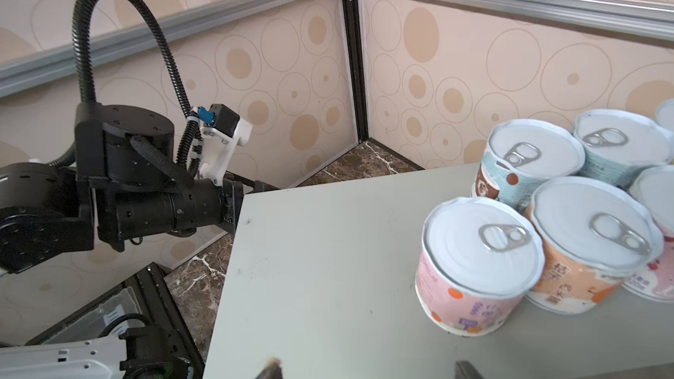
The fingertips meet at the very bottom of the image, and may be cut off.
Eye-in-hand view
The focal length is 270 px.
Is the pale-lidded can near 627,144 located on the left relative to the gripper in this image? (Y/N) N
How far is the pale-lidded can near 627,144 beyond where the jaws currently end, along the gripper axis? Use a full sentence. Only counting the approach direction, the pale-lidded can near 627,144 is forward of the fingertip plane by 16.0 centimeters.
